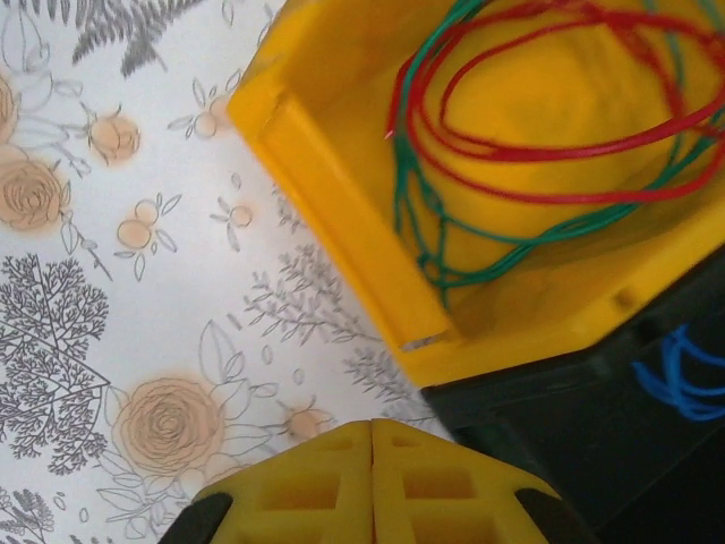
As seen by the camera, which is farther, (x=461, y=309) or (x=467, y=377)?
(x=461, y=309)

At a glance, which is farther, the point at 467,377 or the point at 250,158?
the point at 250,158

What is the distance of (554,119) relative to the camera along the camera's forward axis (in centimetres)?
19.4

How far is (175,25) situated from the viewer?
6.98 inches

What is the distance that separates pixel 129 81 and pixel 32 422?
139 millimetres

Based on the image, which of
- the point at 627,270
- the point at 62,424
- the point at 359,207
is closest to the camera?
the point at 627,270

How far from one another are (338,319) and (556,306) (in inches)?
3.50

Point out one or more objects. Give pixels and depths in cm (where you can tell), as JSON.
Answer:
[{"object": "yellow bin", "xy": [340, 215], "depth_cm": 14.6}, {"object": "black bin", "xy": [566, 419], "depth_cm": 19.4}, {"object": "red wire coil", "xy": [510, 147]}]

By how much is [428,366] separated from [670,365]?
0.104 meters

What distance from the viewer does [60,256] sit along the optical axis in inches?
6.75

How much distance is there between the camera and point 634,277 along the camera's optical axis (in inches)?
4.59

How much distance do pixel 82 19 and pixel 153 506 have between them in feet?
0.640

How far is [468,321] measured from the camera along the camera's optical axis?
16.2 cm

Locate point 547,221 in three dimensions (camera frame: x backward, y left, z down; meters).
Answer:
(-0.192, -0.079, -0.022)

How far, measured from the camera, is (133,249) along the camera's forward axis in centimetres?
17.5

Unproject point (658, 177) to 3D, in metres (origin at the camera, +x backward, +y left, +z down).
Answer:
(-0.162, -0.108, -0.035)

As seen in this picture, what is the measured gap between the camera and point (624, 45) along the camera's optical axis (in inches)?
7.00

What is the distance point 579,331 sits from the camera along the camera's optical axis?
11.5cm
